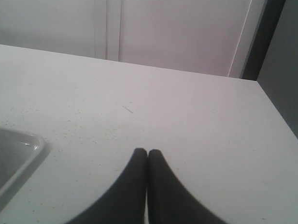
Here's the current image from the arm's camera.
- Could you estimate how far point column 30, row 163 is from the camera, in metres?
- about 0.348 metres
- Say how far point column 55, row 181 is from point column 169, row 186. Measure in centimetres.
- about 28.9 centimetres
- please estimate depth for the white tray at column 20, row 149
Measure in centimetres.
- about 37.5 centimetres
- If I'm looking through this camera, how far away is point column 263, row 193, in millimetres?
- about 345 millimetres
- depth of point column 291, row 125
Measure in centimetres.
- about 50.6 centimetres
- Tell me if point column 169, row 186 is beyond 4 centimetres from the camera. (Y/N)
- Y
